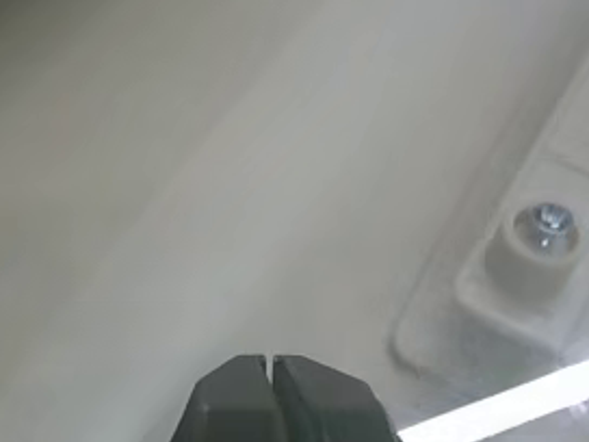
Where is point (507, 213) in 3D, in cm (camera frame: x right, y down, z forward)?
(3.3, -0.1, 13.9)

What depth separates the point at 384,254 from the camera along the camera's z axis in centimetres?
15.1

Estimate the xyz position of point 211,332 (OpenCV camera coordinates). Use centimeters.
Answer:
(-1.4, 1.8, 13.7)

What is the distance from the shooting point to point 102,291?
14.1 cm

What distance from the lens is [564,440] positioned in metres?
0.13

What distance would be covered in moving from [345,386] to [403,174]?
0.09 meters

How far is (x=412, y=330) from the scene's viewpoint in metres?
0.14

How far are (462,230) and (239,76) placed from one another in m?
0.06

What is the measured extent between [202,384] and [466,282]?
7.1 centimetres

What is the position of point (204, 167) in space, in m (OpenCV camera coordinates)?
(-0.017, -0.010, 0.163)

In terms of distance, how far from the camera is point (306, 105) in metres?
0.18

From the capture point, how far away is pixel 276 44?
183mm

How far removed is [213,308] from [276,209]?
0.084ft

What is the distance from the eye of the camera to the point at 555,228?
0.440ft

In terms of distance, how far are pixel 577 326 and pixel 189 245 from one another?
66 millimetres

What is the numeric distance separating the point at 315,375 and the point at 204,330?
5.7 centimetres

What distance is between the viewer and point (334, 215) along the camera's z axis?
0.516 ft

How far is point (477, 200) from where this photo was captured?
0.528 ft
